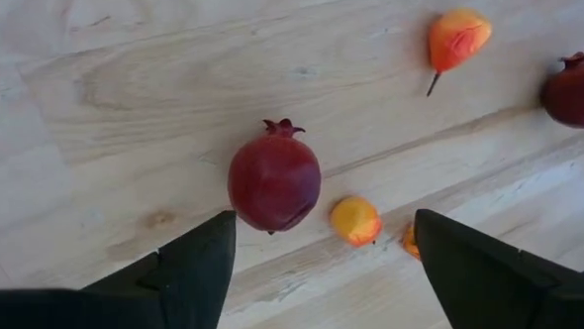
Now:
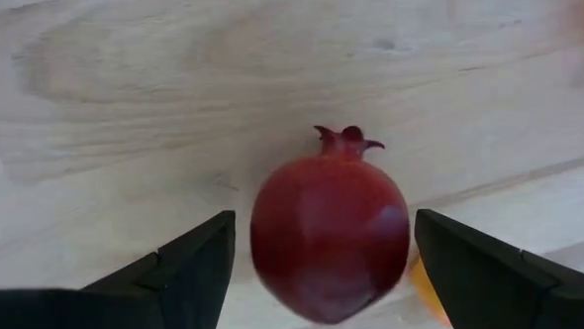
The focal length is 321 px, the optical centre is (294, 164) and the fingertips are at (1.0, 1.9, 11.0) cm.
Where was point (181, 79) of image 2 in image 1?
[180, 93]
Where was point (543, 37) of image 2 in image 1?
[390, 66]
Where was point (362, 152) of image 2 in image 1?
[292, 134]
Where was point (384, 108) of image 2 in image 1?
[304, 108]
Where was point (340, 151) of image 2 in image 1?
[279, 133]
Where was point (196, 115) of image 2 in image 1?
[189, 115]
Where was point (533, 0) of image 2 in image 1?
[383, 45]
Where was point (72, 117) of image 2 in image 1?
[108, 119]
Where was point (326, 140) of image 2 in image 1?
[270, 128]
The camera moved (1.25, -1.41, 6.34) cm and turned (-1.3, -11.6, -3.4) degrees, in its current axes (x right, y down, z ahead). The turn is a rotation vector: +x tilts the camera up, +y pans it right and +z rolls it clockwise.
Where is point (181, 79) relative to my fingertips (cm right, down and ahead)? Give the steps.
In image 1: (180, 93)
Lens distortion: small
With the camera's turn undone = (180, 93) rotated by (1.3, 11.6, 3.4) degrees = (253, 84)
Disparity in x = 253 - 181 = 72 px
Pixels from centre = 253 - 294 = -41 px
Depth = (focal length * move right - pixels from centre * move ahead) / disparity = (321 * 1.25 - (-41) * 6.34) / 72 = (401.25 - (-259.94)) / 72 = 661.19 / 72 = 9.2 cm
Right of the camera = (x - centre x) * depth / focal length = (181 - 294) * 9.2 / 321 = -3.2 cm
Down from the camera = (y - centre y) * depth / focal length = (79 - 164) * 9.2 / 321 = -2.4 cm
From the fingertips = (right, down, depth) - fingertips = (-3.2, -2.4, 9.2) - (1.0, 1.9, 11.0) = (-4.2, -4.3, -1.8) cm
If I closed now, would that point be between the fingertips? no
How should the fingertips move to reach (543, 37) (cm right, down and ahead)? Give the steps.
In image 1: (390, 66)
Lens distortion: small
With the camera's turn undone = (390, 66) rotated by (1.3, 11.6, 3.4) degrees = (474, 57)
Disparity in x = 474 - 543 = -69 px
Pixels from centre = 474 - 294 = 180 px
Depth = (focal length * move right - pixels from centre * move ahead) / disparity = (321 * 1.25 - 180 * 6.34) / (-69) = (401.25 - 1141.2) / (-69) = -739.95 / (-69) = 10.7 cm
Right of the camera = (x - centre x) * depth / focal length = (543 - 294) * 10.7 / 321 = 8.3 cm
Down from the camera = (y - centre y) * depth / focal length = (37 - 164) * 10.7 / 321 = -4.2 cm
From the fingertips = (right, down, depth) - fingertips = (8.3, -4.2, 10.7) - (1.0, 1.9, 11.0) = (7.3, -6.1, -0.3) cm
If I closed now, would that point be between the fingertips? no
